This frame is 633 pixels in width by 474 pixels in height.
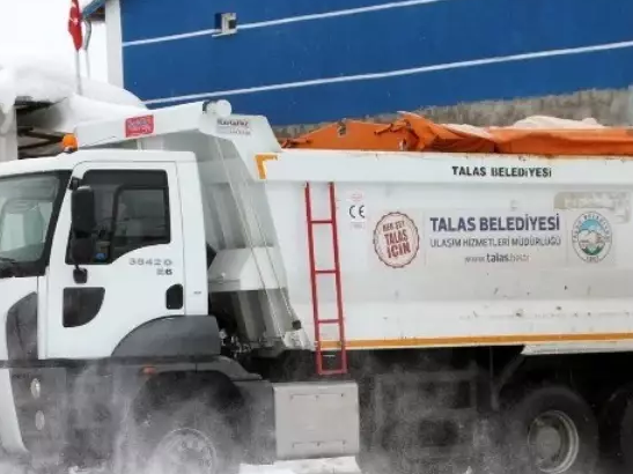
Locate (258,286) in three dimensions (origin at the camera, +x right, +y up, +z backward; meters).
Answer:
(-0.43, -0.36, -12.49)

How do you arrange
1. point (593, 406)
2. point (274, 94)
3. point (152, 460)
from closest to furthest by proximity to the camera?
point (152, 460)
point (593, 406)
point (274, 94)

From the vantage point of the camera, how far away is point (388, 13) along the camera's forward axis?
90.0ft

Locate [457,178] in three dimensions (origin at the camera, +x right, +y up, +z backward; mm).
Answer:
(1094, 453, -13268)

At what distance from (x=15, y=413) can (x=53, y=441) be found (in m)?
0.34

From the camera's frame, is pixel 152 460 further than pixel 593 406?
No

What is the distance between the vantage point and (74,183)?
11934 mm

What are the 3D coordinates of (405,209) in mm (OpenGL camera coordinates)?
(681, 207, -13053)

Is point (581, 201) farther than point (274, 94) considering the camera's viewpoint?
No

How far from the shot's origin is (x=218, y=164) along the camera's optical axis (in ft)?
41.4

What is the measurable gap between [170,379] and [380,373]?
5.87ft

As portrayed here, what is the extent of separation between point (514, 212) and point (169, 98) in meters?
18.4

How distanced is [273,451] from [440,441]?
1.72 meters

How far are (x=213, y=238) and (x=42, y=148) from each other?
9.04 meters

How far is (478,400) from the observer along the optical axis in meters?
13.4

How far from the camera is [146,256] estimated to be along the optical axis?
12087mm

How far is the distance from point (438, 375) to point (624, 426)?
5.47 feet

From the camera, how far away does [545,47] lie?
25.0 meters

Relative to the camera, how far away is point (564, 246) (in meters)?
13.8

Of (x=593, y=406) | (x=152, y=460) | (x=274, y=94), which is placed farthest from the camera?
(x=274, y=94)

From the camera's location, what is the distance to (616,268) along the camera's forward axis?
1405 centimetres

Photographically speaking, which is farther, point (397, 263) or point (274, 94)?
point (274, 94)

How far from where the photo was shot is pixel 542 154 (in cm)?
1384
